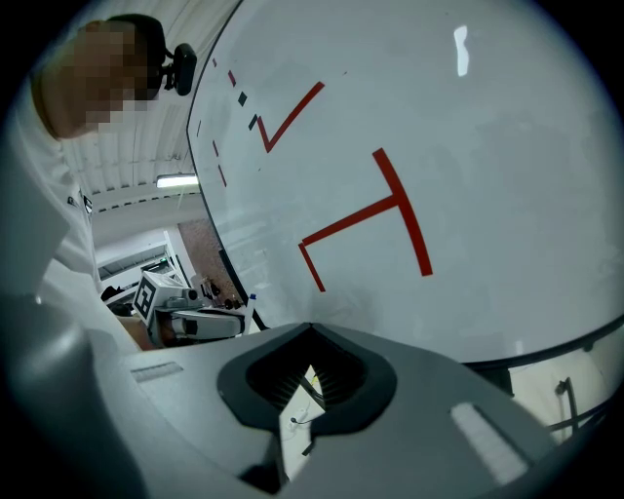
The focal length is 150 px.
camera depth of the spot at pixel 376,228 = 137 mm
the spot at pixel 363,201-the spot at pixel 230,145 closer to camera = the spot at pixel 363,201
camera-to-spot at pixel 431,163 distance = 87 mm
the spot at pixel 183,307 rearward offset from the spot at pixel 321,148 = 38 mm
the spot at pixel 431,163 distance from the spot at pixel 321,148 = 107 mm
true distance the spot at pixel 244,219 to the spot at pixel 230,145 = 160 mm
